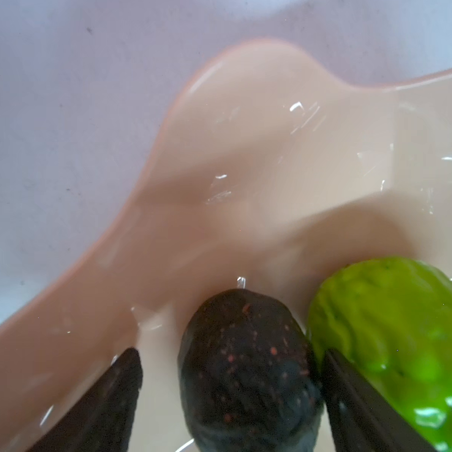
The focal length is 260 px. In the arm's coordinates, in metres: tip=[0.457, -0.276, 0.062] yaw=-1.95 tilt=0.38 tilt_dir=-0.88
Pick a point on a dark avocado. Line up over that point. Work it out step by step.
Dark avocado: pixel (242, 371)
Where the gripper would land: (228, 368)
Gap right in the picture ≈ 0.002 m
Gap up in the picture ≈ 0.008 m
Picture right, in the arm's axes = (cos(yaw), sin(yaw)) = (cos(-1.95), sin(-1.95)) = (-0.370, -0.929)
Picture up, in the arm's axes = (-sin(yaw), cos(yaw)) = (0.929, -0.370)
Move = gap right × picture right + gap up × picture up = 0.002 × (-0.370, -0.929) + 0.008 × (0.929, -0.370) = (0.007, -0.005) m
New position = tip + move = (0.457, -0.276) + (0.007, -0.005) = (0.464, -0.281) m
Distance to move = √(0.007² + (-0.005)²) = 0.009 m
Lined up to begin with (within 0.02 m)? 0.009 < 0.02, so yes
